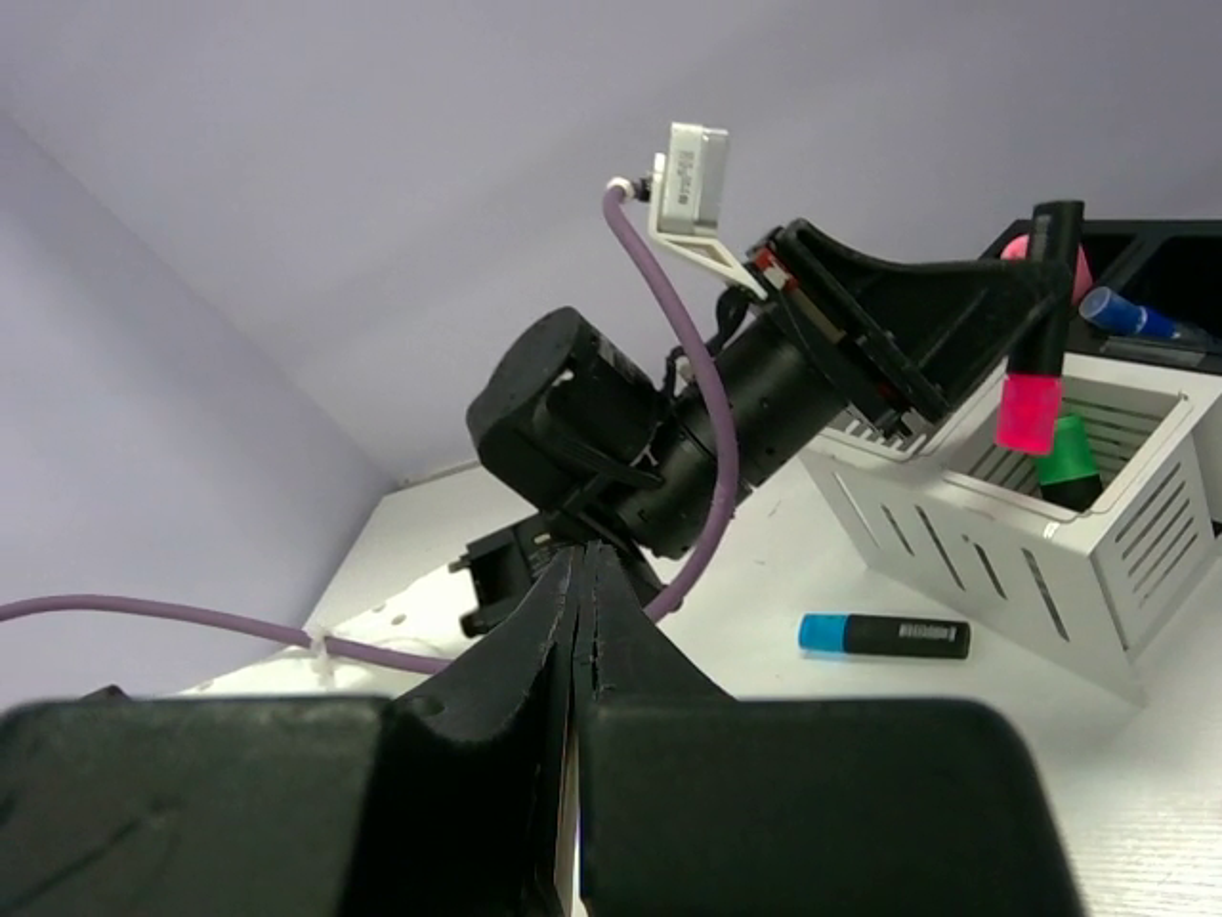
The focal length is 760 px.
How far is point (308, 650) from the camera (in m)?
0.334
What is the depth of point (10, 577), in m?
0.735
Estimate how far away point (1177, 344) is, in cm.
34.6
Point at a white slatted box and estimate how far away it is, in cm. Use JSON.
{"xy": [1079, 562], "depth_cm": 30.6}
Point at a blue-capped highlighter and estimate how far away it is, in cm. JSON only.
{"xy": [883, 637], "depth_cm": 46.0}
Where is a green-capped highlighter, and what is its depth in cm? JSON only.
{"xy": [1070, 461], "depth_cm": 37.4}
